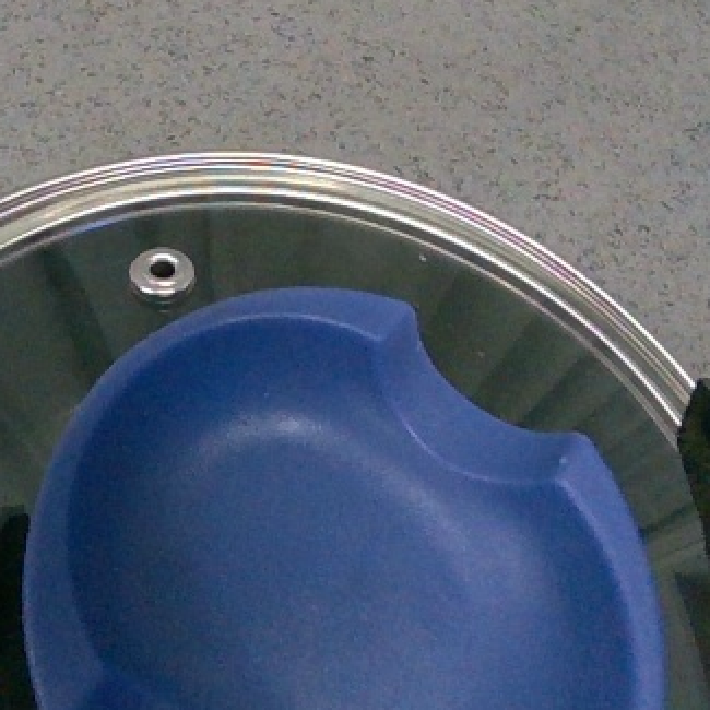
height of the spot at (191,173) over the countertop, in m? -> 0.09 metres.
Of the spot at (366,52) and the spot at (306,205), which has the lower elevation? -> The spot at (366,52).
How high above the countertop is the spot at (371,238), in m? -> 0.09 metres.
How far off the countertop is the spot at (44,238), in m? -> 0.09 metres.
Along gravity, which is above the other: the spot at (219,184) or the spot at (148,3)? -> The spot at (219,184).
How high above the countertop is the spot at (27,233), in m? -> 0.09 metres.
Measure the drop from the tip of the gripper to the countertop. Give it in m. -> 0.12 metres.
